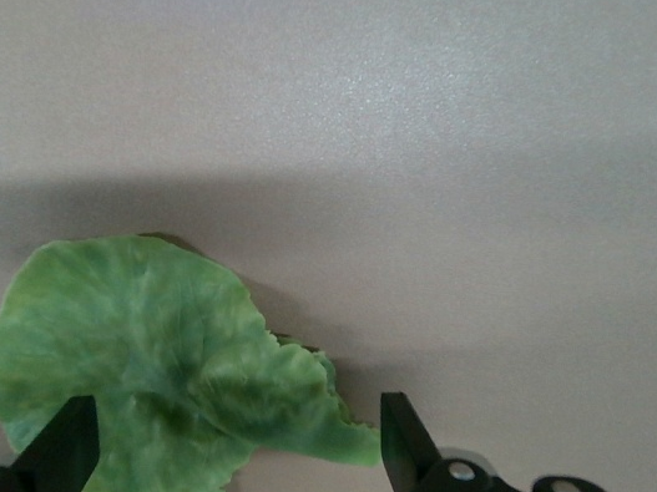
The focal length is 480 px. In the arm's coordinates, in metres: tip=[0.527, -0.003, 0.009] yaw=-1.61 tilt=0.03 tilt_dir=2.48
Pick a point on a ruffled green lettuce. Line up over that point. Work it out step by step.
Ruffled green lettuce: at (135, 323)
Going straight down, the gripper lands at: (241, 394)
Error right in the image ≈ -0.039 m
Error up in the image ≈ 0.023 m
Image right, in the arm's axes = (cos(yaw), sin(yaw)) = (cos(-1.61), sin(-1.61)) = (-0.039, -0.999)
Image up, in the arm's axes = (-sin(yaw), cos(yaw)) = (0.999, -0.039)
Move = error right · image right + error up · image up = -0.039 · (-0.039, -0.999) + 0.023 · (0.999, -0.039) = (0.024, 0.038) m
Goal = tip + move = (0.527, -0.003) + (0.024, 0.038) = (0.551, 0.035) m
Distance to move = √(0.024² + 0.038²) = 0.045 m
Lined up already (within 0.02 m)? 0.045 ≥ 0.02, so no
